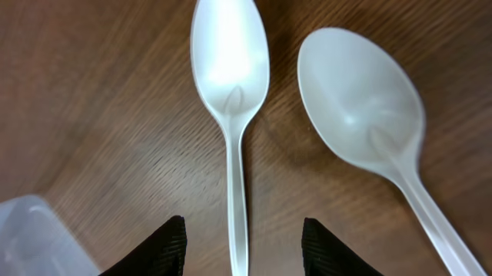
For alignment with the white utensil handle @ (462,264), the direction of travel is right.
In the gripper's frame, the white utensil handle @ (462,264) sits relative to its pointing line, up or down, at 2.0 cm down.
